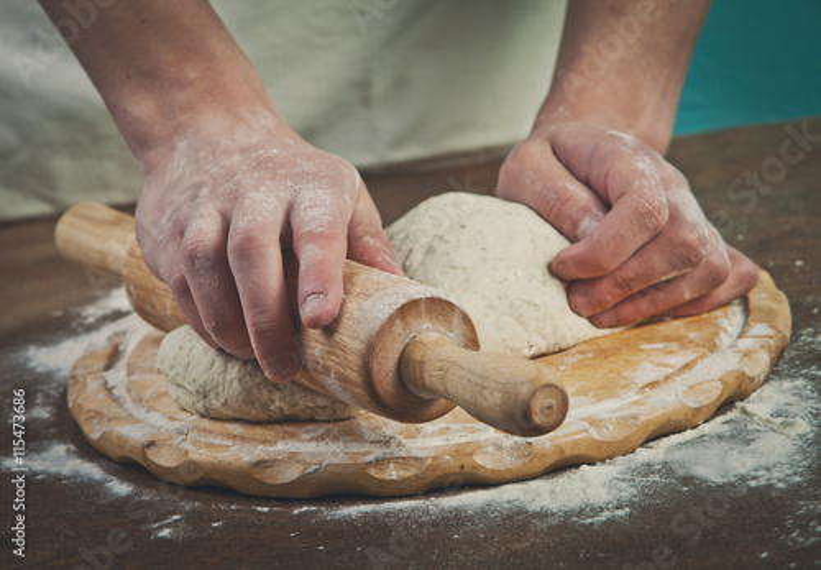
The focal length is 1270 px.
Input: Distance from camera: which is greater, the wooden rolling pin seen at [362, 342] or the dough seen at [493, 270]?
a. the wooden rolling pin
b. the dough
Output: b.
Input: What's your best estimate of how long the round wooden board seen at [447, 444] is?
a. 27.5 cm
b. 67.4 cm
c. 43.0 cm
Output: c.
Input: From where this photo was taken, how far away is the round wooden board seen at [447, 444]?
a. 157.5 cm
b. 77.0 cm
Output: b.
